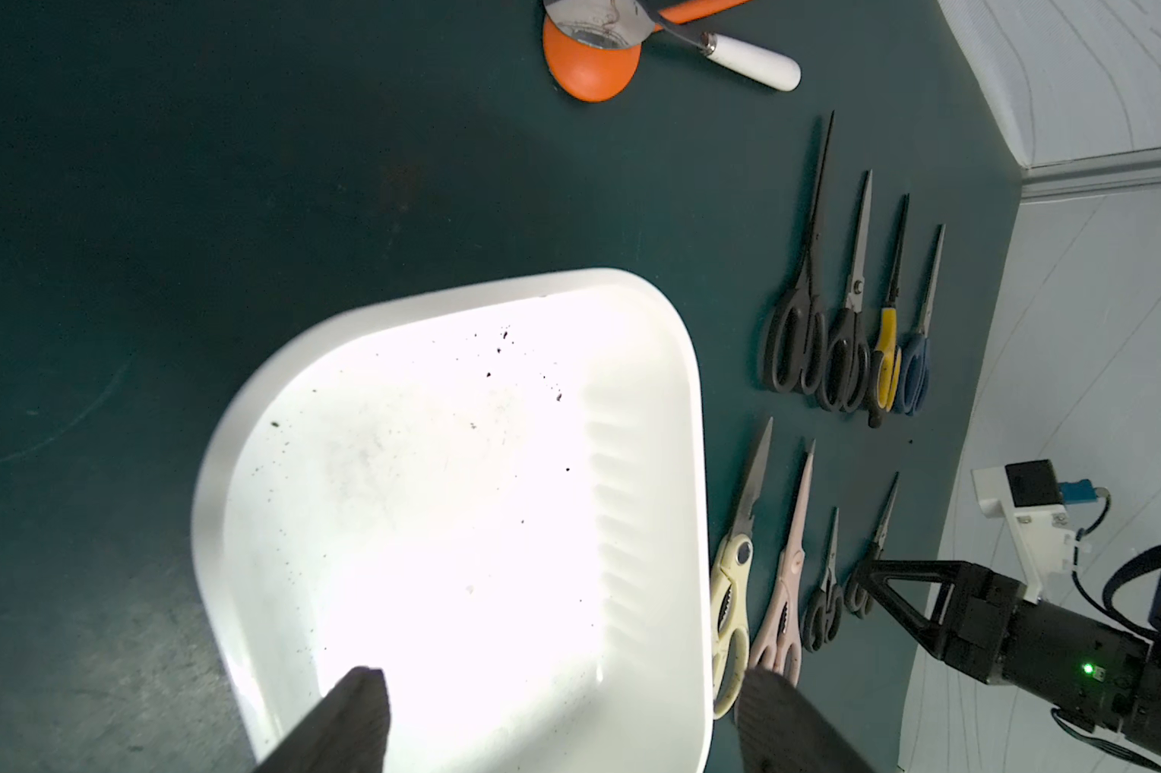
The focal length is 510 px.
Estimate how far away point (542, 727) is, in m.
0.251
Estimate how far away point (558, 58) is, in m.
0.201
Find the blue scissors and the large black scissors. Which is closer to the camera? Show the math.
Blue scissors: pixel (915, 354), depth ≈ 43.9 cm
Large black scissors: pixel (798, 320), depth ≈ 32.2 cm
Compare the depths: 32.2 < 43.9
Closer to the camera: large black scissors
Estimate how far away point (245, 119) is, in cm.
14.8
